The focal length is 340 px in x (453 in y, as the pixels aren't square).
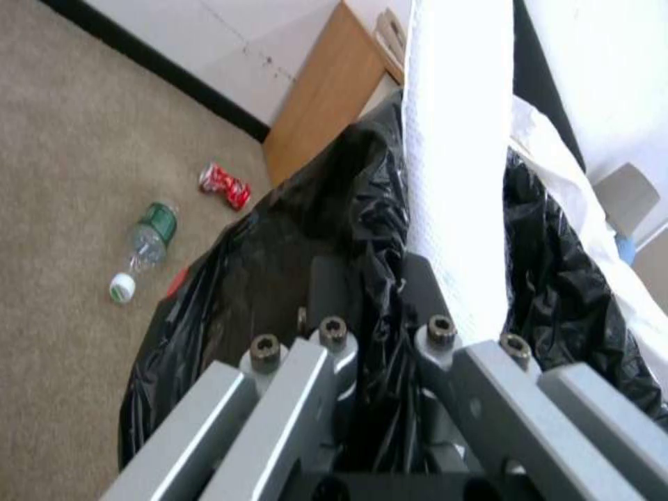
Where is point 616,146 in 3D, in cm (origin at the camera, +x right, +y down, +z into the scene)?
(148.5, -40.0, 175.0)

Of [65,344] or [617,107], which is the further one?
[617,107]

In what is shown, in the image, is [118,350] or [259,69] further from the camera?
[259,69]

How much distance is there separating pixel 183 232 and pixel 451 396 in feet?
2.281

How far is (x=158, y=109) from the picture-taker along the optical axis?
0.793m

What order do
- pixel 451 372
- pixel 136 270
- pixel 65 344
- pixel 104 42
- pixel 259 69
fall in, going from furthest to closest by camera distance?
pixel 259 69 → pixel 104 42 → pixel 136 270 → pixel 65 344 → pixel 451 372

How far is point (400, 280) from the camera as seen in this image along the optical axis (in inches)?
4.31

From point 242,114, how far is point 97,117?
417 mm

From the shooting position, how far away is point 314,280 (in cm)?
10.8

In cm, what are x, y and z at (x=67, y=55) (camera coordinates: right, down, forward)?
(-53.5, -29.4, 68.1)

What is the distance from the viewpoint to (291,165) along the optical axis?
3.257 ft

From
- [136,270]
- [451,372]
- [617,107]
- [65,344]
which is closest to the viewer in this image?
[451,372]

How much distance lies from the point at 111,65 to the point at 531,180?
0.875m

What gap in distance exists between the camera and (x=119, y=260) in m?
0.560

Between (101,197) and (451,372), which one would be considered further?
(101,197)

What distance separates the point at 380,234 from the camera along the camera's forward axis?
0.112 meters

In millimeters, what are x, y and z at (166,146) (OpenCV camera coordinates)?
(-373, -173, 760)

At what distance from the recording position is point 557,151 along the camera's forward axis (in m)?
1.018

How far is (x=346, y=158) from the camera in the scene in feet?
0.419

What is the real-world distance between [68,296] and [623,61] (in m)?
2.004

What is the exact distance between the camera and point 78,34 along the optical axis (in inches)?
28.75

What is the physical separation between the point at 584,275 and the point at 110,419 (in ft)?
1.772

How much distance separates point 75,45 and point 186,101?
239mm
